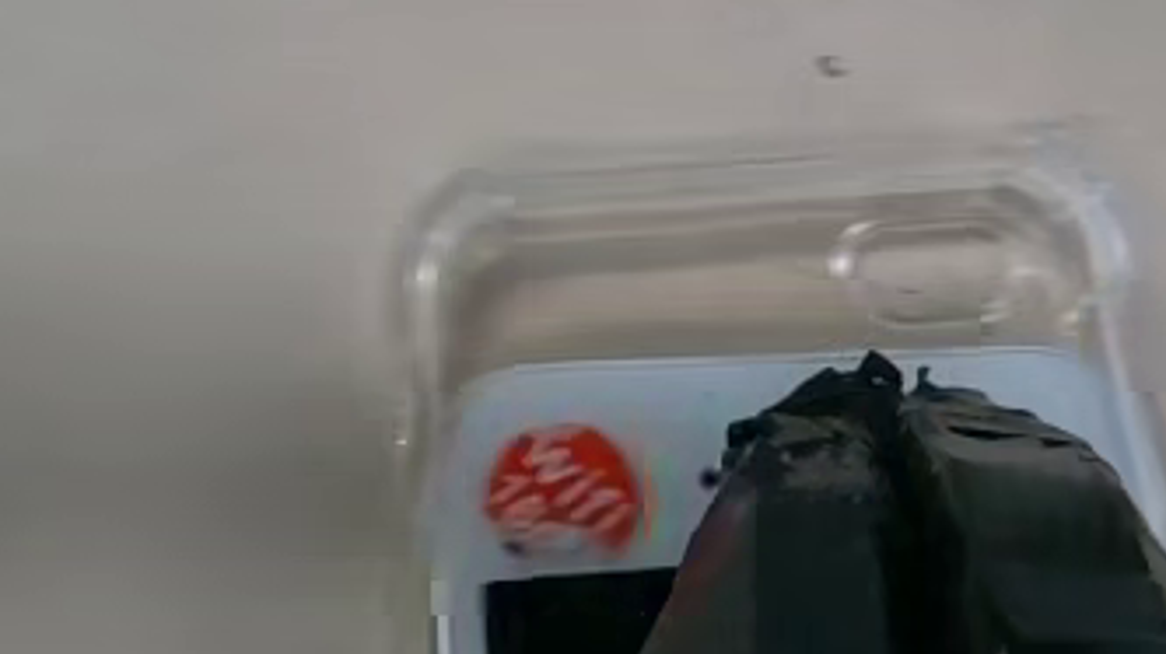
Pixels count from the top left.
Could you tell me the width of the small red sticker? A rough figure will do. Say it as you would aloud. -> Eleven millimetres
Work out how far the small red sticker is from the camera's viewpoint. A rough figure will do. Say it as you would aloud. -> One hundred one millimetres
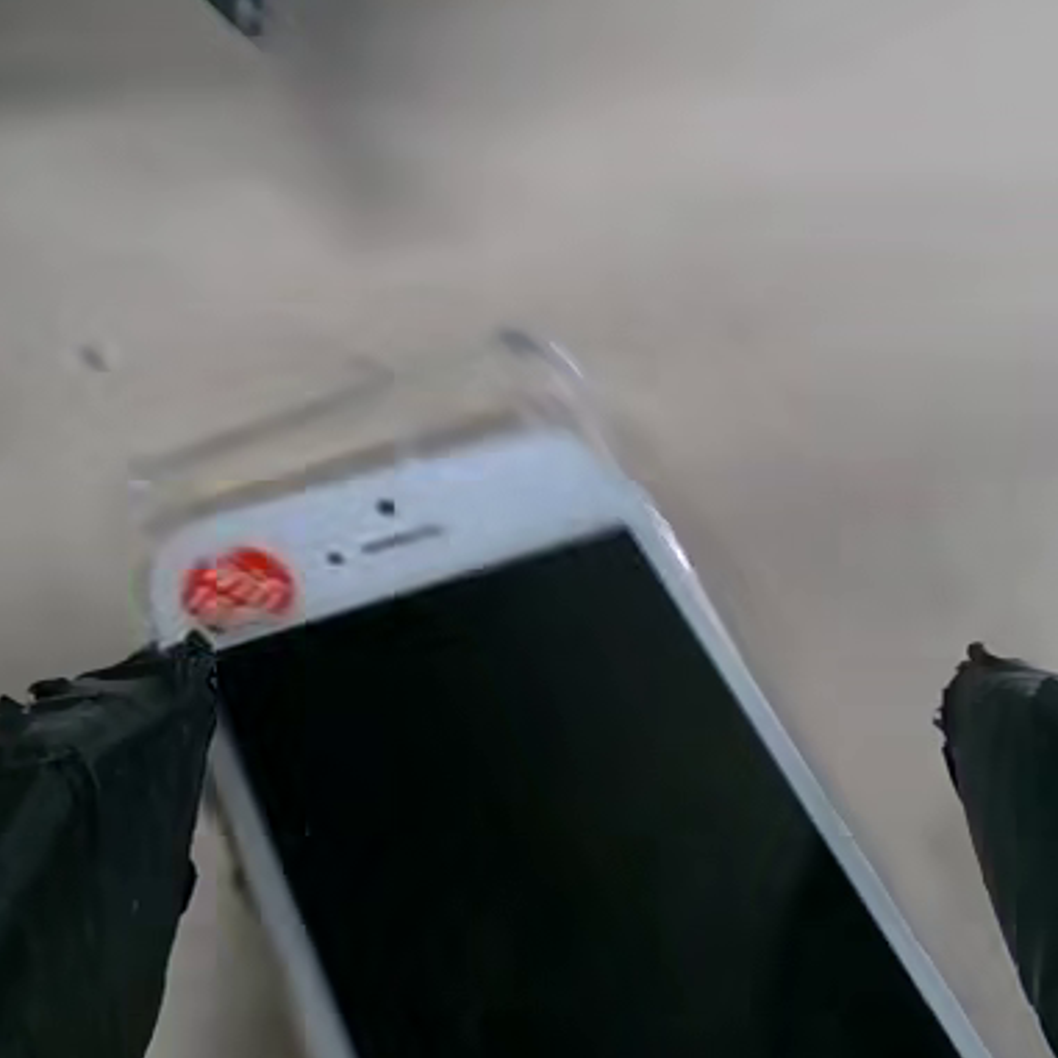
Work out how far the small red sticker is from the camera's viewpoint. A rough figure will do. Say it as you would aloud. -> One hundred twenty-seven millimetres
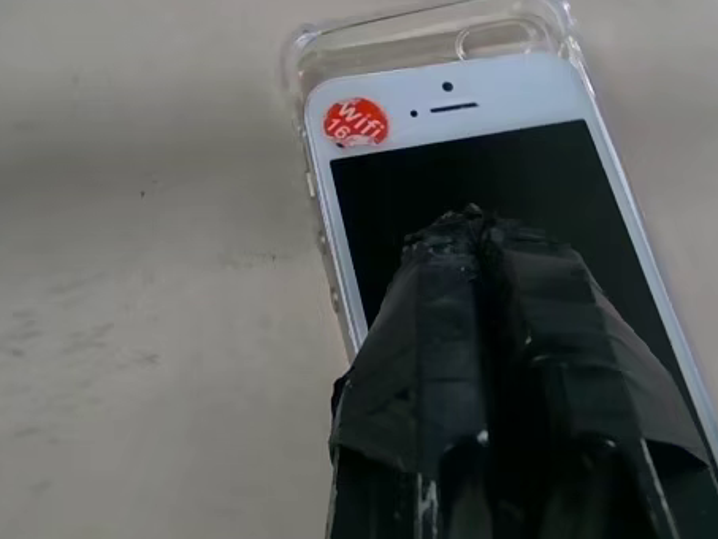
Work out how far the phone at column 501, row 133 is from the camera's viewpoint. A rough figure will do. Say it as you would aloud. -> One hundred twenty-four millimetres
